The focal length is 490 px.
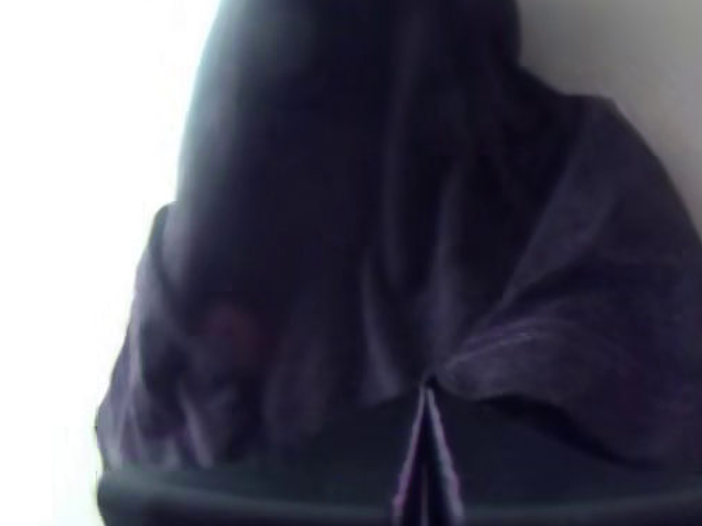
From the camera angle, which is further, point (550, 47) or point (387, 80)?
point (550, 47)

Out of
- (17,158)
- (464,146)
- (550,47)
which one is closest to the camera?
(464,146)

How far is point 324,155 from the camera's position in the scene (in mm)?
176

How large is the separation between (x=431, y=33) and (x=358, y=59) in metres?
0.03

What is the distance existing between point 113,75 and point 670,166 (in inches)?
22.39

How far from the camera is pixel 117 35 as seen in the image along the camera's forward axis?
0.50 metres

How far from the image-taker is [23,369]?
441mm

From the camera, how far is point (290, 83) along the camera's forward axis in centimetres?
17.0

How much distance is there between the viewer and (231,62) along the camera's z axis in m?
0.17

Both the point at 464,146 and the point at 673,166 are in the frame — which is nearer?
the point at 673,166

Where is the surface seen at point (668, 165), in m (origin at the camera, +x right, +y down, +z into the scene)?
(0.117, -0.038, 0.151)

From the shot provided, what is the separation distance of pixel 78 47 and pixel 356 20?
18.47 inches

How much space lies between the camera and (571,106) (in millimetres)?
184

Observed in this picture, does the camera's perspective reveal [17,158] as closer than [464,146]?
No

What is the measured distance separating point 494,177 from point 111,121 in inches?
19.22

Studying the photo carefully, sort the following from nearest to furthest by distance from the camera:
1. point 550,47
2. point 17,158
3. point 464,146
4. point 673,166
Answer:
point 673,166 < point 464,146 < point 550,47 < point 17,158

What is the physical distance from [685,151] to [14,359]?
596mm

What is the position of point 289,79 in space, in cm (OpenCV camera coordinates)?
(-2.4, -6.7, 16.9)

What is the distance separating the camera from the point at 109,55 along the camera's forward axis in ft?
1.62

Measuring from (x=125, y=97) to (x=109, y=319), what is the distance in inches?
12.42

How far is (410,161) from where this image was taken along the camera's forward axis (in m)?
0.18

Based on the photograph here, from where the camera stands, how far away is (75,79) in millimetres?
468

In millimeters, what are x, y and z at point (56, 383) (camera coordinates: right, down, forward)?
(-244, 94, 336)
